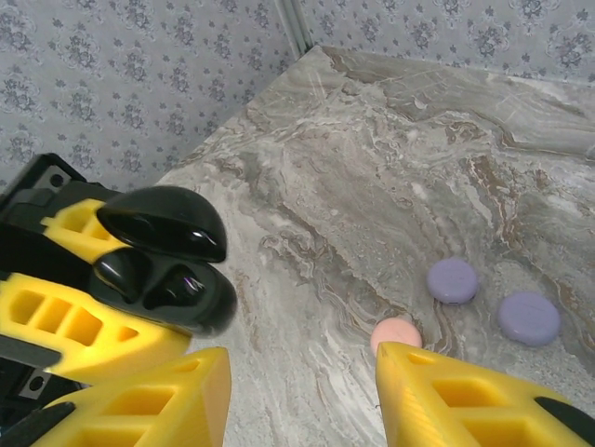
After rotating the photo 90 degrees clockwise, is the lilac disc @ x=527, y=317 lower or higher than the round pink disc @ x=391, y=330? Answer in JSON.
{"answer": "lower"}
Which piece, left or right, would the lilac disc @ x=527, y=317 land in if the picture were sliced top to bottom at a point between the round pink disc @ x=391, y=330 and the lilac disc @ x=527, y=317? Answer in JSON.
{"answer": "right"}
